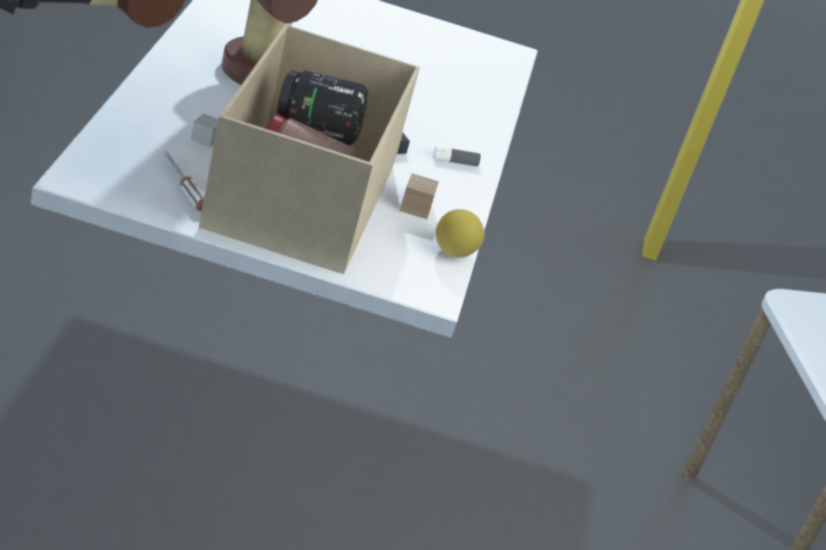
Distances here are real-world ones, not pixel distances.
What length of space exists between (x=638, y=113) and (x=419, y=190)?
2.229 metres

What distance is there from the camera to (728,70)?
3169 mm

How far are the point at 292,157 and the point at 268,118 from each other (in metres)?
0.334

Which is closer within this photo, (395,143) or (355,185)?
(355,185)

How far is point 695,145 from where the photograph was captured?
10.763 ft

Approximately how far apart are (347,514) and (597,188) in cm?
145.1

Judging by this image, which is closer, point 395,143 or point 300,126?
point 300,126

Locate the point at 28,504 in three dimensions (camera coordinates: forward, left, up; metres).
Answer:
(2.374, 0.637, -0.382)

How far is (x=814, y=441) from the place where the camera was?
3036mm

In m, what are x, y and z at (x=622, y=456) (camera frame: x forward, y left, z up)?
(2.843, -0.416, -0.361)

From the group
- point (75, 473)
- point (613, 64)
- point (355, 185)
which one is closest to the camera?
point (355, 185)

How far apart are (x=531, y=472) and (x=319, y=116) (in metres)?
1.080

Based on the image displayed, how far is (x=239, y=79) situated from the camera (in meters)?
2.188

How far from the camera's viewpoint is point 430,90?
2331 mm

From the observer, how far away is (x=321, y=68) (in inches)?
80.26

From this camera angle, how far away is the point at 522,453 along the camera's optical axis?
2779mm

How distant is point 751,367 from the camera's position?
3203 mm
